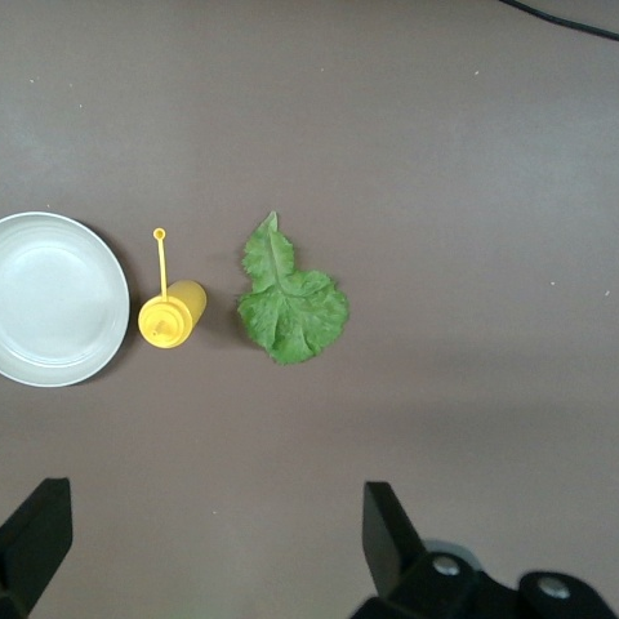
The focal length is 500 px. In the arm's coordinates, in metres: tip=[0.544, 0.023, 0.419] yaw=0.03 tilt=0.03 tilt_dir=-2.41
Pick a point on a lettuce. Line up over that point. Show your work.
Lettuce: at (293, 312)
Going straight down, the gripper lands at: (249, 317)
Error right in the picture ≈ 0.049 m
Error up in the picture ≈ 0.003 m
Picture right, in the arm's axes = (cos(yaw), sin(yaw)) = (cos(0.03), sin(0.03)) = (1.000, 0.030)
Picture up, in the arm's axes = (-sin(yaw), cos(yaw)) = (-0.030, 1.000)
Move = error right × picture right + error up × picture up = 0.049 × (1.000, 0.030) + 0.003 × (-0.030, 1.000) = (0.049, 0.004) m
New position = tip + move = (0.544, 0.023) + (0.049, 0.004) = (0.593, 0.027) m
Distance to move = √(0.049² + 0.004²) = 0.049 m
Lined up before the move (within 0.02 m)? 0.049 ≥ 0.02, so no
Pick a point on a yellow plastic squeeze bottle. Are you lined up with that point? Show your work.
Yellow plastic squeeze bottle: at (169, 316)
Going straight down, the gripper lands at: (249, 317)
Error right in the picture ≈ -0.065 m
Error up in the picture ≈ 0.020 m
Picture right, in the arm's axes = (cos(yaw), sin(yaw)) = (cos(0.03), sin(0.03)) = (1.000, 0.030)
Picture up, in the arm's axes = (-sin(yaw), cos(yaw)) = (-0.030, 1.000)
Move = error right × picture right + error up × picture up = -0.065 × (1.000, 0.030) + 0.020 × (-0.030, 1.000) = (-0.066, 0.018) m
New position = tip + move = (0.544, 0.023) + (-0.066, 0.018) = (0.478, 0.041) m
Distance to move = √((-0.066)² + 0.018²) = 0.068 m
Lined up (within 0.02 m)? 0.068 ≥ 0.02, so no
